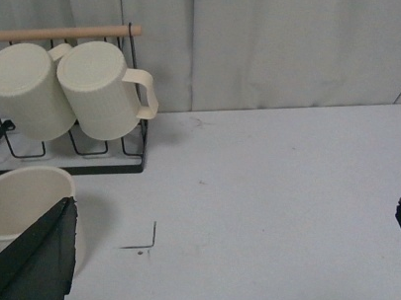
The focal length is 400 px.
(1) how to center the jaws on the cup near (x=21, y=206)? left or right, up or down, how much
Give it in centimeters. Count right and up as positive.
Solution: (-17.6, -20.9)
(2) please estimate depth for the cup near (x=21, y=206)
Give it in centimeters.
Solution: 39.1
